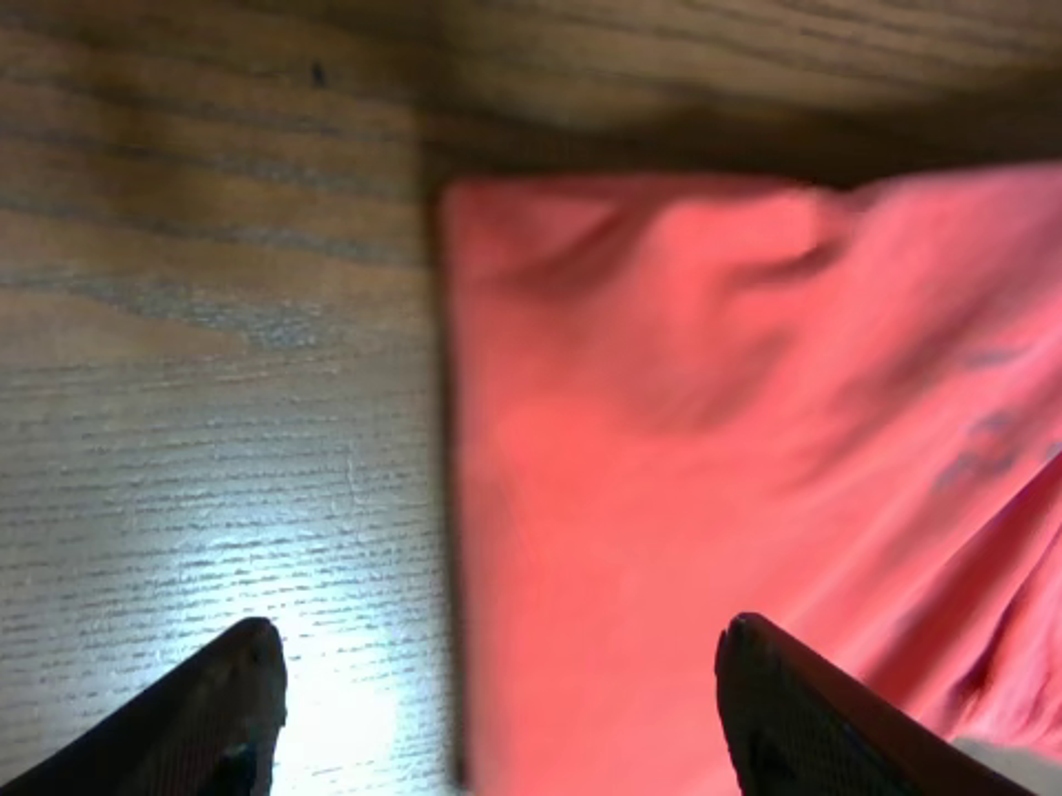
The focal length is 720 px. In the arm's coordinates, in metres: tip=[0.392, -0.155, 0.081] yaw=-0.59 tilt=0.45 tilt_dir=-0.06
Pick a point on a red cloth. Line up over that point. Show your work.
Red cloth: at (830, 399)
Going straight down, the gripper lands at: (357, 457)
Offset right in the picture ≈ 0.144 m
Offset up in the picture ≈ 0.005 m
Picture right, in the arm's axes = (cos(yaw), sin(yaw)) = (cos(-0.59), sin(-0.59)) = (0.831, -0.556)
Picture up, in the arm's axes = (-sin(yaw), cos(yaw)) = (0.556, 0.831)
Move = offset right × picture right + offset up × picture up = 0.144 × (0.831, -0.556) + 0.005 × (0.556, 0.831) = (0.122, -0.076) m
Target = tip + move = (0.392, -0.155) + (0.122, -0.076) = (0.514, -0.231) m
Length of the move = √(0.122² + (-0.076)²) = 0.144 m
Already lined up (within 0.02 m)? 0.144 ≥ 0.02, so no
